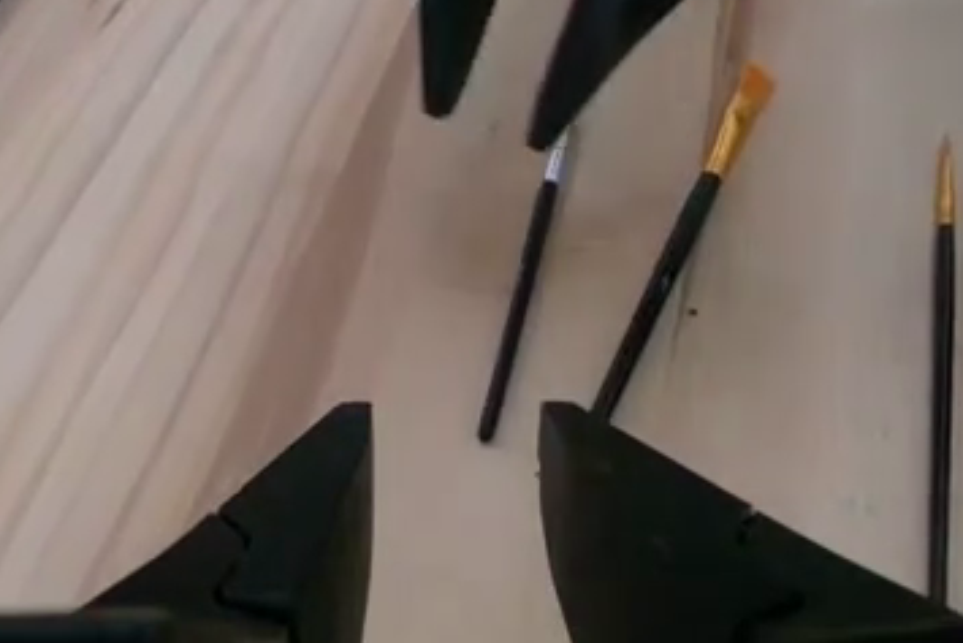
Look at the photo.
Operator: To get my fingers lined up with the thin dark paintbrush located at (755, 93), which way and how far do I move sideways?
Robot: The left-right offset of the thin dark paintbrush located at (755, 93) with respect to the end effector is 132 millimeters right.
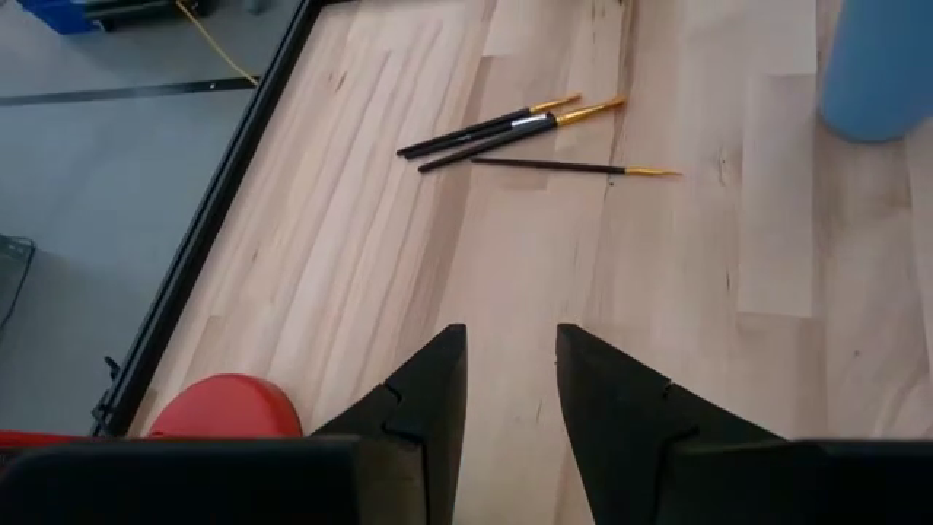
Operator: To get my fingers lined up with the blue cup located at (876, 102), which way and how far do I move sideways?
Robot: The left-right offset of the blue cup located at (876, 102) with respect to the end effector is 227 millimeters right.
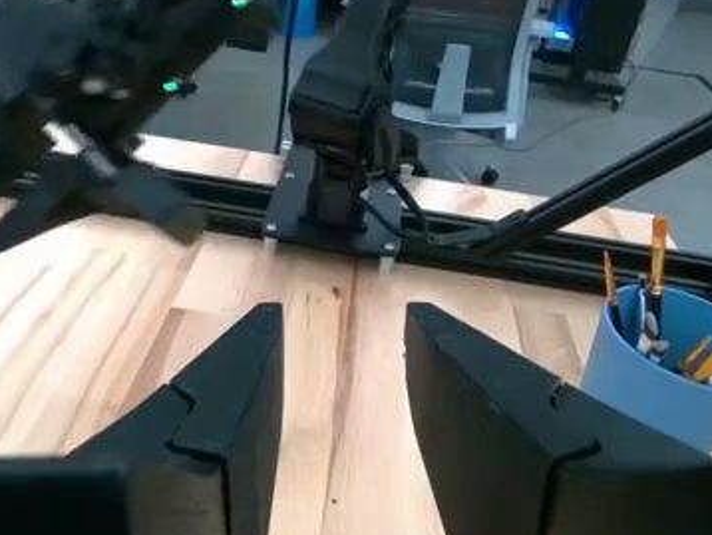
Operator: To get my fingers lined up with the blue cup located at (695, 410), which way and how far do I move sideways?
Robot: The left-right offset of the blue cup located at (695, 410) with respect to the end effector is 192 millimeters right.
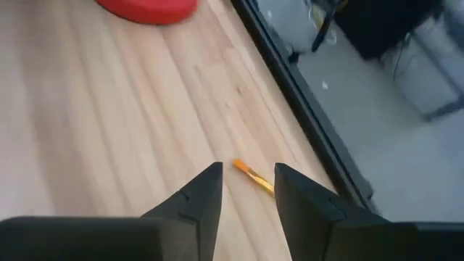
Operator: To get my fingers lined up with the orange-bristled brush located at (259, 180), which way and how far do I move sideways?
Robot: The left-right offset of the orange-bristled brush located at (259, 180) with respect to the end effector is 21 millimeters right.
